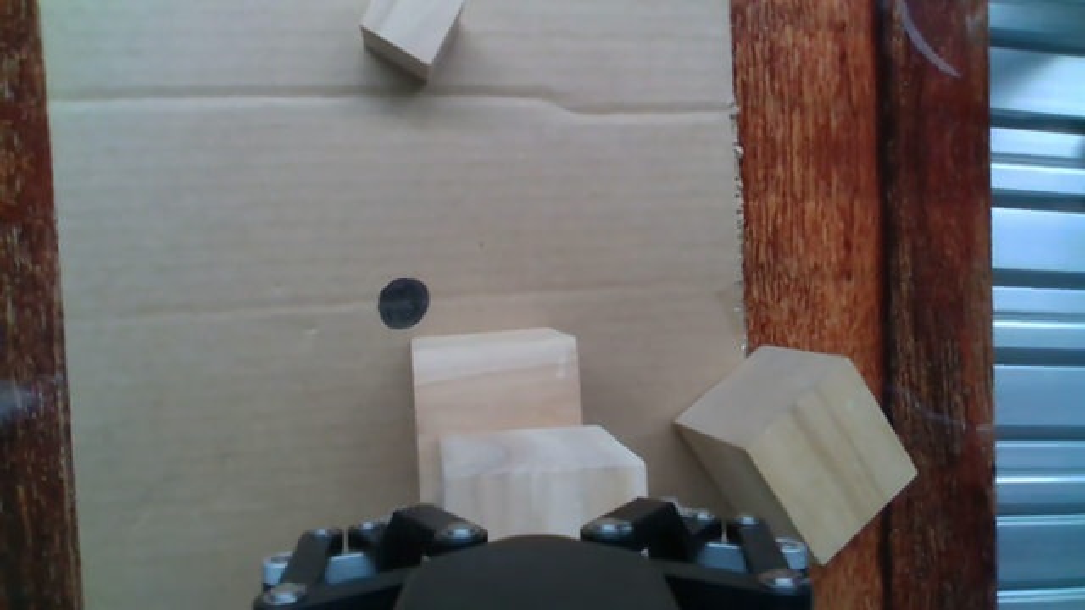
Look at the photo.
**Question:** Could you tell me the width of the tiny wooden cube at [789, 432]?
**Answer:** Roughly 8 cm

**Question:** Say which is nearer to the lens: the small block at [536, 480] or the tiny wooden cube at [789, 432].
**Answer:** The small block

